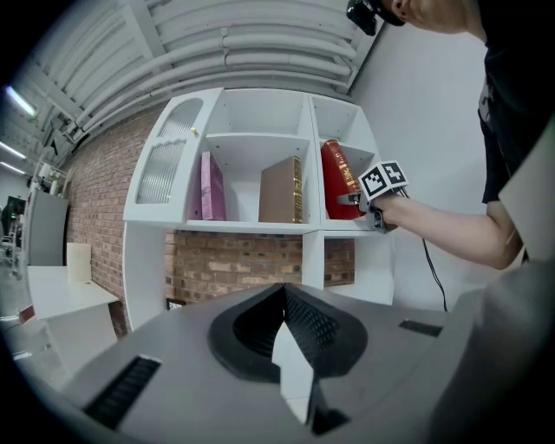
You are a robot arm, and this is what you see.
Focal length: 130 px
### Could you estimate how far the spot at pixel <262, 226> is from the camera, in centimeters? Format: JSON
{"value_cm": 35.7}

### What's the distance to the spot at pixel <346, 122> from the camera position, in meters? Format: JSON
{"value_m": 0.593}

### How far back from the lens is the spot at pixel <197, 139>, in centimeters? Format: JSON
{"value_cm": 36.6}

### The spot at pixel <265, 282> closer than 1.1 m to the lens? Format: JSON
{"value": true}

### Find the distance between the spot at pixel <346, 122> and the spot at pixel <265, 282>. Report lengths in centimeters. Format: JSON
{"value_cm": 97.3}

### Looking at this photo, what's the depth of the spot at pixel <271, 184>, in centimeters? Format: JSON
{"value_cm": 44.3}

